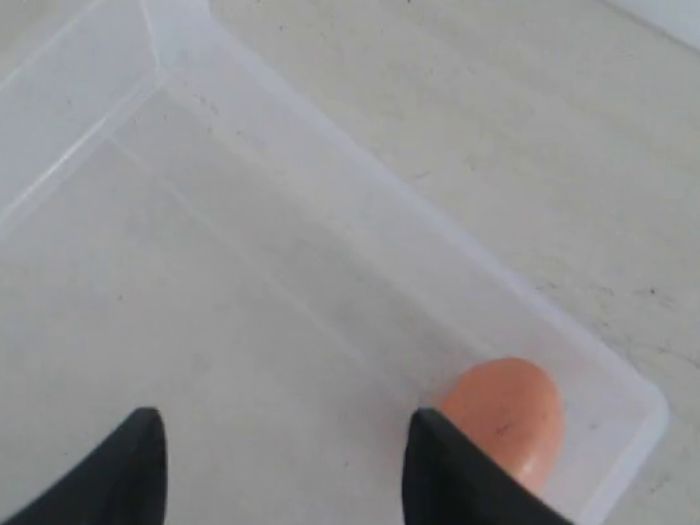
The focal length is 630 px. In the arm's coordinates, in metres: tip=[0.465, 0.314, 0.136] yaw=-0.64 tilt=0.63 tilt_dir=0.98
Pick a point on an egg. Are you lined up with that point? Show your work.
Egg: pixel (503, 404)
Going straight down, the gripper lands at: (293, 457)
Error right in the image ≈ 0.068 m
Error up in the image ≈ 0.017 m
Image right, in the arm's axes = (cos(yaw), sin(yaw)) = (cos(-0.64), sin(-0.64)) = (0.802, -0.597)
Image up, in the arm's axes = (-sin(yaw), cos(yaw)) = (0.597, 0.802)
Move = error right × image right + error up × image up = 0.068 × (0.802, -0.597) + 0.017 × (0.597, 0.802) = (0.065, -0.027) m
Target = tip + move = (0.465, 0.314) + (0.065, -0.027) = (0.530, 0.287) m
Distance to move = √(0.065² + (-0.027)²) = 0.070 m
Lined up (within 0.02 m)? 0.070 ≥ 0.02, so no
